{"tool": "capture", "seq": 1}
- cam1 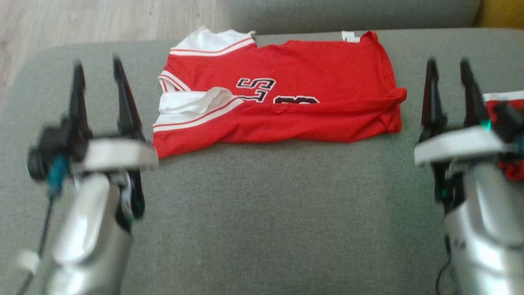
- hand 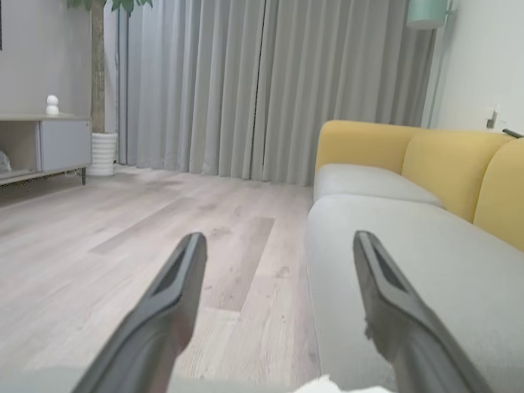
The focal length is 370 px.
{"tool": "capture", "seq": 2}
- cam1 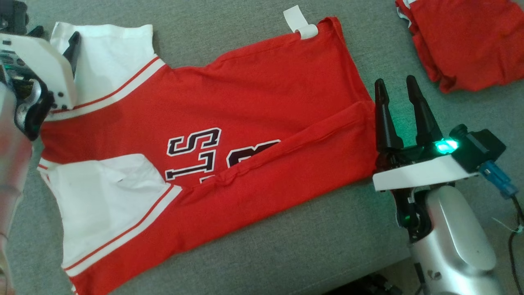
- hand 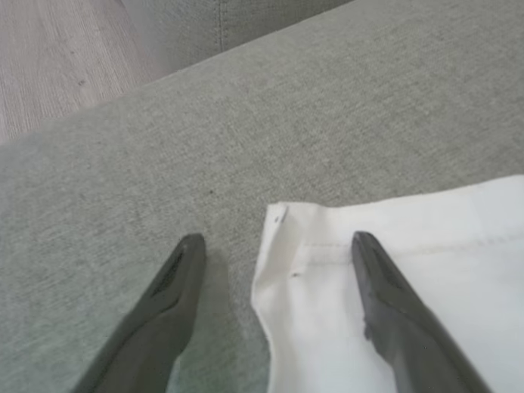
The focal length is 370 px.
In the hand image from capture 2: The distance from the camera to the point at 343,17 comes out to 0.2 m.
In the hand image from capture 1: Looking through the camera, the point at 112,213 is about 2.2 m away.
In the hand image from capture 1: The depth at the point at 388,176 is 2.2 m.
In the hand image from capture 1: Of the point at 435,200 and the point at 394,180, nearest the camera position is the point at 435,200.
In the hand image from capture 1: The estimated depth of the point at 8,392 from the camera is 0.3 m.
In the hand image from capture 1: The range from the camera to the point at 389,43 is 3.4 m.
